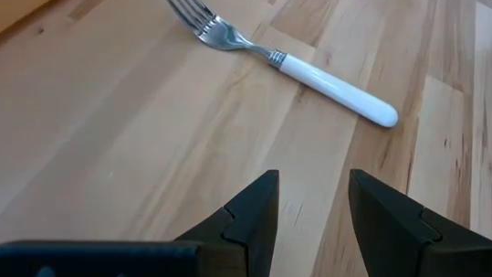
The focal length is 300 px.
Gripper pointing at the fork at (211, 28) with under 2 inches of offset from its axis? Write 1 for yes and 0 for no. 0
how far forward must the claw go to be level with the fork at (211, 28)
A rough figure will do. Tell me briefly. Looks like 4 inches.
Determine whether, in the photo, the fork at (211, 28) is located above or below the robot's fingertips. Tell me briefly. In the photo, the fork at (211, 28) is above the robot's fingertips.
